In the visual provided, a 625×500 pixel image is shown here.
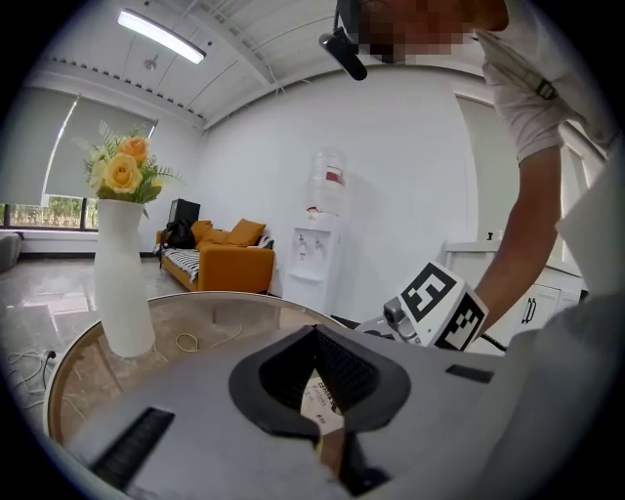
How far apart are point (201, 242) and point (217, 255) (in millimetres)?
1045

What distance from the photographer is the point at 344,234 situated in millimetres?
1133

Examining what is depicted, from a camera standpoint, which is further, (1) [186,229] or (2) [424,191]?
(1) [186,229]

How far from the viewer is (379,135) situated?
103.1 cm

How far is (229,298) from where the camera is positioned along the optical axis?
1.524 ft

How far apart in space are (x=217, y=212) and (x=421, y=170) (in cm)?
248.3

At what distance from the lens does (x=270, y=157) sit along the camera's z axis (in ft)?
5.005

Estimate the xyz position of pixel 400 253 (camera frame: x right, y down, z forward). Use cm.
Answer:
(63.3, 3.2, 97.5)

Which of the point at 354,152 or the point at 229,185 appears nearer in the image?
the point at 354,152

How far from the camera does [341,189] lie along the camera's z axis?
980 millimetres

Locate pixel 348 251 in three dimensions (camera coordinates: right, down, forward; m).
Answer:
(0.273, 0.019, 1.139)

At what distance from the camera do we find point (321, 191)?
946 millimetres

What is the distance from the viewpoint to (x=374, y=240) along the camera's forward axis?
1.058 meters

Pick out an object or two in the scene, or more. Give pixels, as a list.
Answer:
- thin printed packet (319, 399)

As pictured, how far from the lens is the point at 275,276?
1.429 metres

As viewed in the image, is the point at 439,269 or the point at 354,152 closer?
the point at 439,269

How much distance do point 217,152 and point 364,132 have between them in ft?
8.288

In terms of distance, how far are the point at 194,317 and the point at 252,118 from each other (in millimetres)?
2719
